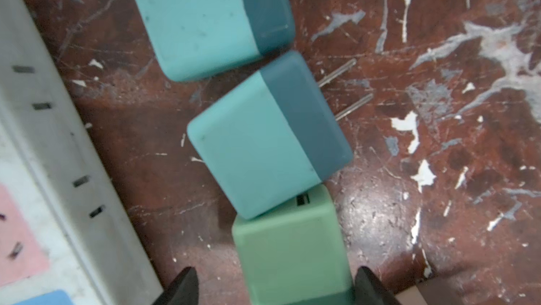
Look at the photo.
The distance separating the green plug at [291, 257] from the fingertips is 12 mm.
